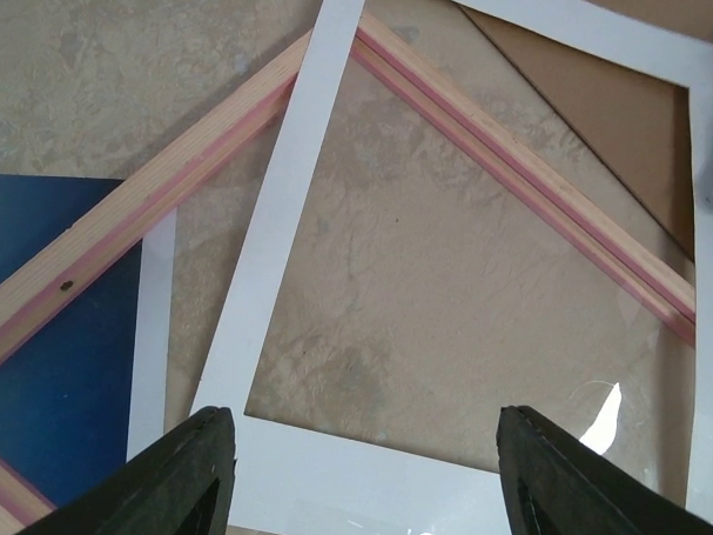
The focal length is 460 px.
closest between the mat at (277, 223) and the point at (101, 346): point at (101, 346)
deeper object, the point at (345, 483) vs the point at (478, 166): point at (478, 166)
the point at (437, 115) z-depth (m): 0.310
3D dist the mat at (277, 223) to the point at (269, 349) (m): 0.072
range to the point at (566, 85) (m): 0.339
